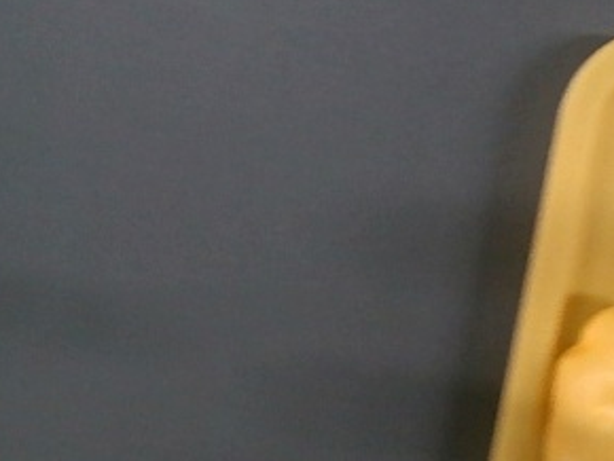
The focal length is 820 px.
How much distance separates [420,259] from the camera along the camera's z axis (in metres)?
0.342

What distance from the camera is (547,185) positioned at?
0.303 m

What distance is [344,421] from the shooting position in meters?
0.363

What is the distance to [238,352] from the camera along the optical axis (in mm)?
362

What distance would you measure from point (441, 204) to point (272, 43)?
9.4 cm

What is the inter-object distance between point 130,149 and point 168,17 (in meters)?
0.056

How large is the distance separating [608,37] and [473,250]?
0.326ft

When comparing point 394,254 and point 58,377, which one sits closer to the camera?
point 394,254

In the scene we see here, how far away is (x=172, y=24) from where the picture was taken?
1.091 ft

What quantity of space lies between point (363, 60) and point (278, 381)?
0.144 meters

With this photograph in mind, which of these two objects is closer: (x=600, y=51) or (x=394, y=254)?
(x=600, y=51)

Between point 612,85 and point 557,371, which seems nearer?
point 612,85

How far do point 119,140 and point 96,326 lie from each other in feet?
0.277

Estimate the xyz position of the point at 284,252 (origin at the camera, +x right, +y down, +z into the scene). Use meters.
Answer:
(-0.009, 0.009, 0.349)

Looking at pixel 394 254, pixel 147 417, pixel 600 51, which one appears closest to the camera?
pixel 600 51

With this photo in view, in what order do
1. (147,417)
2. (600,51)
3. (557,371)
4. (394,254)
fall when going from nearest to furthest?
(600,51)
(557,371)
(394,254)
(147,417)

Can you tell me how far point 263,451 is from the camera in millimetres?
372

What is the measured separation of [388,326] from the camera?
351 mm

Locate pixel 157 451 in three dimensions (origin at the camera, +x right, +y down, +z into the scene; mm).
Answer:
(-68, 102, 378)

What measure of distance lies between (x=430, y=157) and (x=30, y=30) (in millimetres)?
172

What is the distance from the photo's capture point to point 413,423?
0.360 meters

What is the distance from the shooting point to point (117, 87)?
1.119ft

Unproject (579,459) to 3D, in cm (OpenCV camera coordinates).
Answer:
(10.2, 8.6, 30.4)
